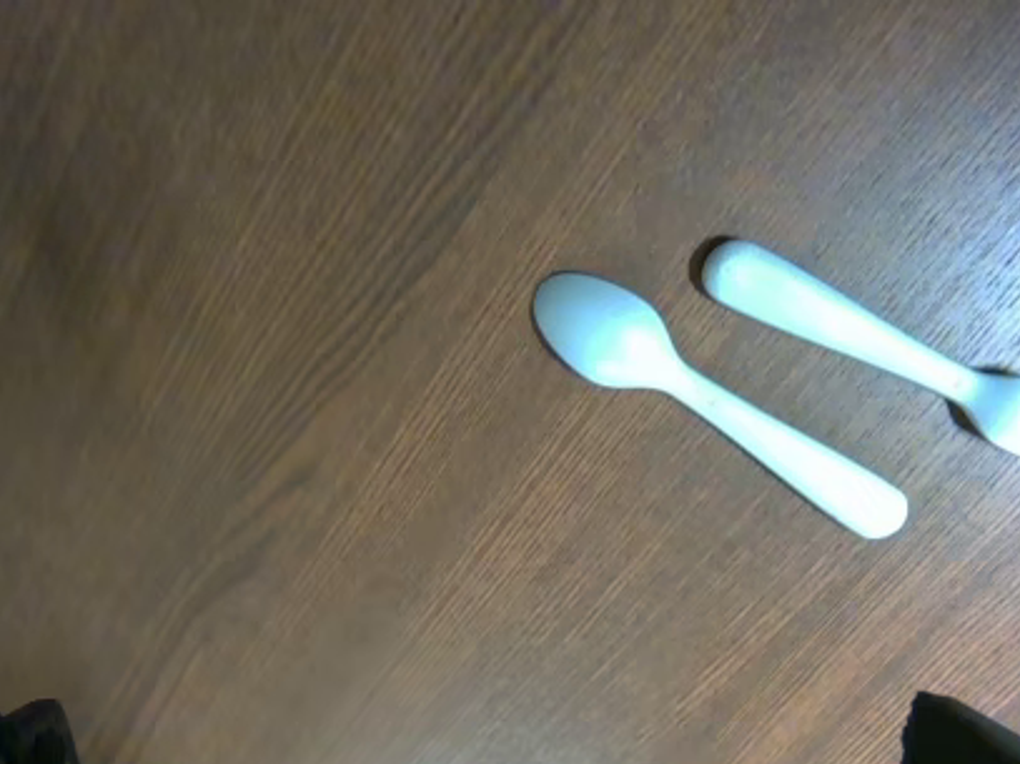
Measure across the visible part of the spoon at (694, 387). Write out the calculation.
Physical span: about 15.8 cm
Endpoints: (537, 293), (905, 513)
Span in the image = sqrt((905 - 537)^2 + (513 - 293)^2) = 429 px
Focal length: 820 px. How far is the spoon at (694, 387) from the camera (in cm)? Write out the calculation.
Depth = focal length * physical span / span in the image = 820 * 15.8 / 429 = 30.2 cm
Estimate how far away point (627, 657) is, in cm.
33.8
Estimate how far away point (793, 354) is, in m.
0.29
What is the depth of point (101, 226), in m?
0.30
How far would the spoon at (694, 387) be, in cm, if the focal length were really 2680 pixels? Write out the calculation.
Depth = focal length * physical span / span in the image = 2680 * 15.8 / 429 = 98.7 cm
